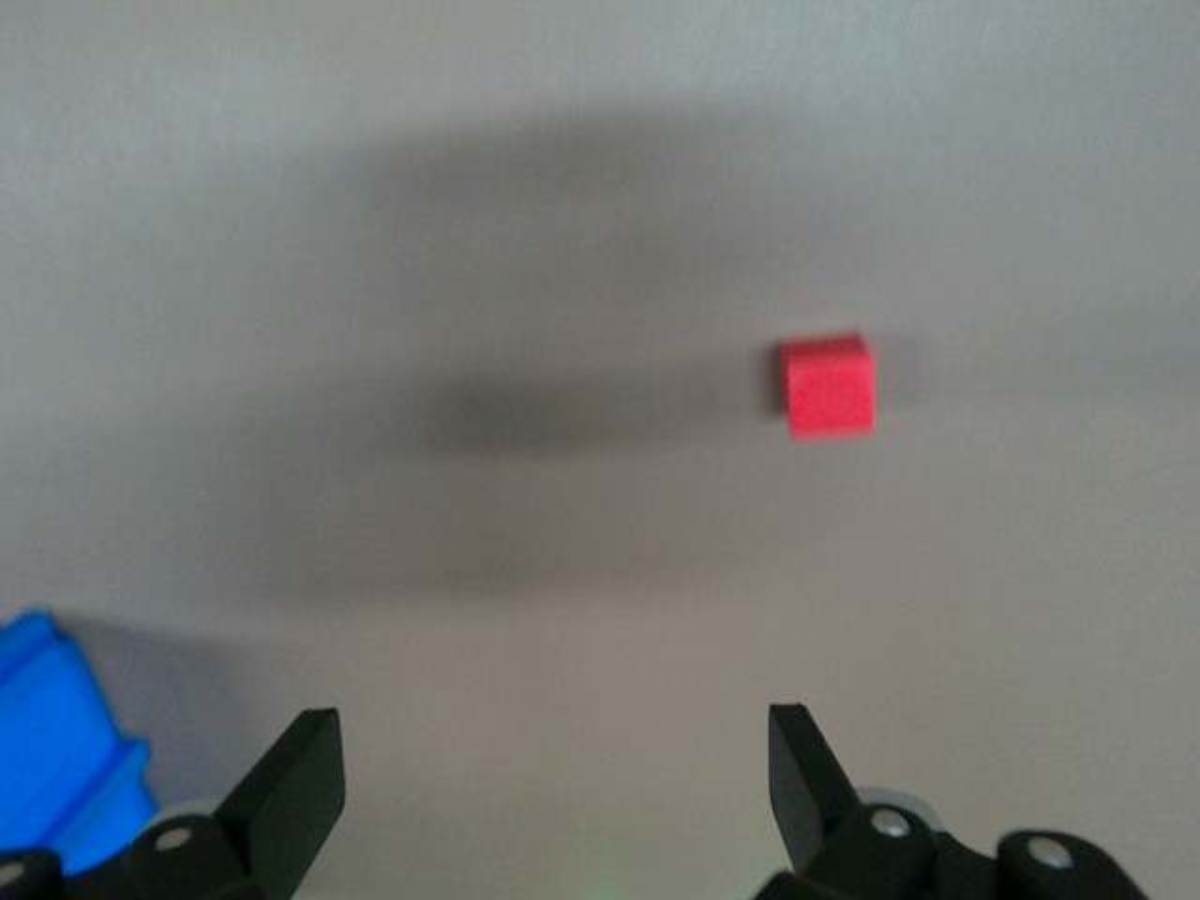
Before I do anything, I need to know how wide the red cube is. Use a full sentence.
The span of the red cube from edge to edge is 0.037 metres.
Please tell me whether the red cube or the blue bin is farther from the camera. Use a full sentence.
Out of the red cube and the blue bin, the one further from the camera is the blue bin.
